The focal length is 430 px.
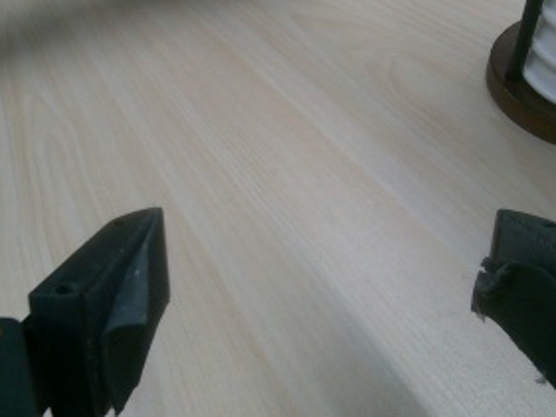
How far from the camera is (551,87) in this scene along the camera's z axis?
0.185 m

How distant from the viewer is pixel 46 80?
0.955ft

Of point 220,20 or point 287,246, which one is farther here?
point 220,20

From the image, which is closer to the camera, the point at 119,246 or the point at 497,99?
the point at 119,246

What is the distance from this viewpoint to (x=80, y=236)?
0.663 feet

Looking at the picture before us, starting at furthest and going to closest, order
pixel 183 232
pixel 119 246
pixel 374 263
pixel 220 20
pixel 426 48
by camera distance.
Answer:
pixel 220 20
pixel 426 48
pixel 183 232
pixel 374 263
pixel 119 246

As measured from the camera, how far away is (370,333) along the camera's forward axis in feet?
0.502

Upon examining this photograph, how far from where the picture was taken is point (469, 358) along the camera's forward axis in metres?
0.142

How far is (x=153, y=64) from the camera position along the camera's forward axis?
0.282m

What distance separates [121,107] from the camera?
259 mm

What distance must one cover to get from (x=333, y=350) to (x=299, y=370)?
0.014m

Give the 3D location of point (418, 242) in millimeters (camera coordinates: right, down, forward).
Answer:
(56, 13, 172)

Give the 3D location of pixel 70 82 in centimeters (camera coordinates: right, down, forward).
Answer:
(-13.7, -8.4, 28.4)

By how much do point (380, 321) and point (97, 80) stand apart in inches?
9.24

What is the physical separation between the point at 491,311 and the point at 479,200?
96 millimetres

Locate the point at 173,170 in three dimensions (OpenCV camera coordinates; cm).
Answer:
(-5.3, -1.9, 21.9)

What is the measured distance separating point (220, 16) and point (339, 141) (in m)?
0.158

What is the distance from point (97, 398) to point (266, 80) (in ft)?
0.702

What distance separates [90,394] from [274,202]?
136 mm

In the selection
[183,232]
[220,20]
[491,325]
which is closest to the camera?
[491,325]

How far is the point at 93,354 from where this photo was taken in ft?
0.218

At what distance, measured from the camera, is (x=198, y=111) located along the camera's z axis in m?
0.244
